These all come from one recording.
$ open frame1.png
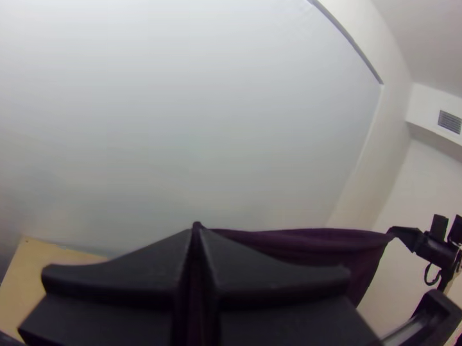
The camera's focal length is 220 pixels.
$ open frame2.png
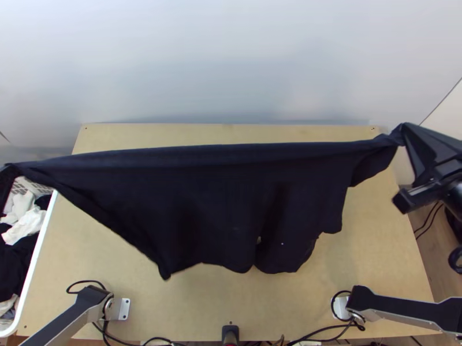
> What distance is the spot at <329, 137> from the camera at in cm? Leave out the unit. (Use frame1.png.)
90.3
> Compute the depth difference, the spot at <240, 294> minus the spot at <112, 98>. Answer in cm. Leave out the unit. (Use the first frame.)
-47.9
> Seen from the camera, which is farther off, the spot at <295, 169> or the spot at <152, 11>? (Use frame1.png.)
spot at <295, 169>
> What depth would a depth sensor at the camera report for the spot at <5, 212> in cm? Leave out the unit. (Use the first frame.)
44.6
